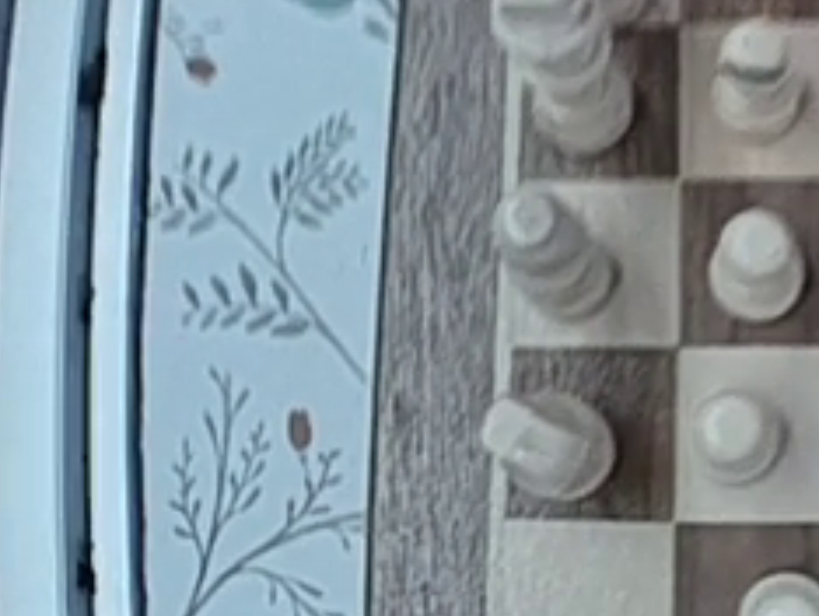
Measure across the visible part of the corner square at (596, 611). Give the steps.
Physical size ~ 3.1 cm
Edges: (492, 608), (670, 614)
Size in pixels = sqrt((670 - 492)**2 + (614 - 608)**2) = 178 px
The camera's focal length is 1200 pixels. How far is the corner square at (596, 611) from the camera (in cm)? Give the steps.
Distance from the camera = focal length * physical size / size in pixels = 1200 * 3.1 / 178 = 20.9 cm
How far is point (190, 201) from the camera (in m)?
0.254
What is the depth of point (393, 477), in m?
0.213
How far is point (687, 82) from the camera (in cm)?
21.7
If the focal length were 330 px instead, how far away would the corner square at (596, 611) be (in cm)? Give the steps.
Distance from the camera = focal length * physical size / size in pixels = 330 * 3.1 / 178 = 5.7 cm
